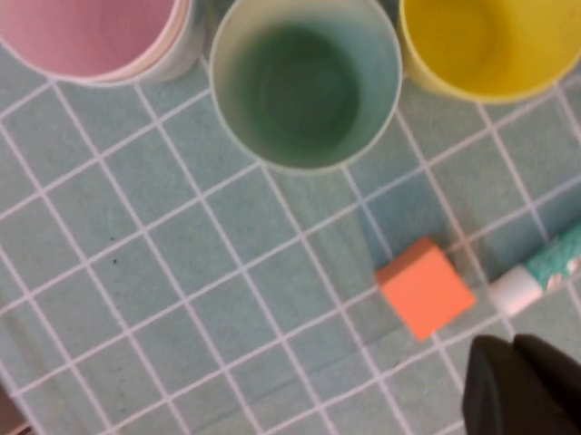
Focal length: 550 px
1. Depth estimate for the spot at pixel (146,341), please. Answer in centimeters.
32.9 centimeters
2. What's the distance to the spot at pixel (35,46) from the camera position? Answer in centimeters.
21.4 centimeters
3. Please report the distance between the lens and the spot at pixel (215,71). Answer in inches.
8.9 inches
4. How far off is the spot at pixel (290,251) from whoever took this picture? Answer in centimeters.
31.7 centimeters
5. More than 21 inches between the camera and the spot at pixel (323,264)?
no
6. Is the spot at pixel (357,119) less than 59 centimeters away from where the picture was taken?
yes
